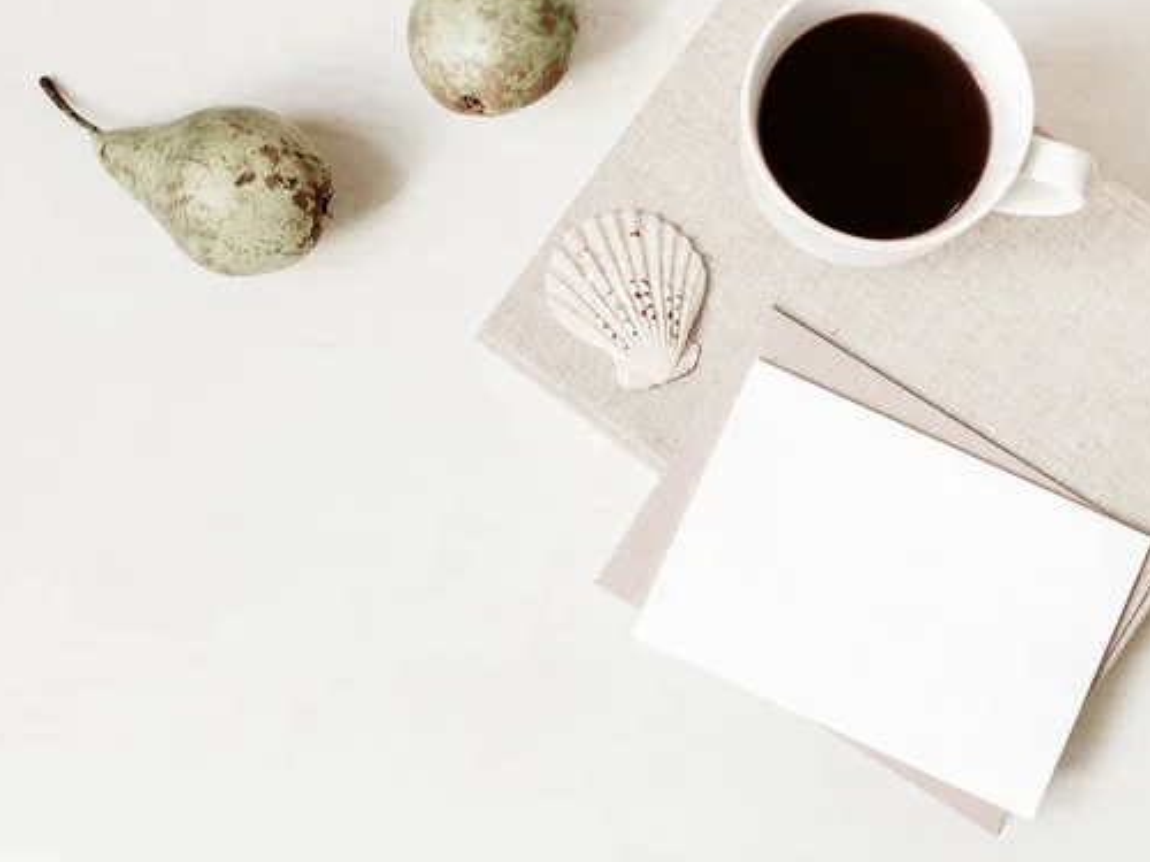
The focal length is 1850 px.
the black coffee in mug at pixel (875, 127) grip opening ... 7.5 centimetres.
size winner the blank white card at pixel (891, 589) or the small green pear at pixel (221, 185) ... The blank white card.
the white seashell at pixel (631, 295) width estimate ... 5.2 centimetres.
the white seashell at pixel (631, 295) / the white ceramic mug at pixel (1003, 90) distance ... 14.2 centimetres.
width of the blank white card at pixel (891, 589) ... 10.5 centimetres.
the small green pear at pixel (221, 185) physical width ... 5.5 centimetres.
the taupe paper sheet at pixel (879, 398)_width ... 12.9 centimetres.
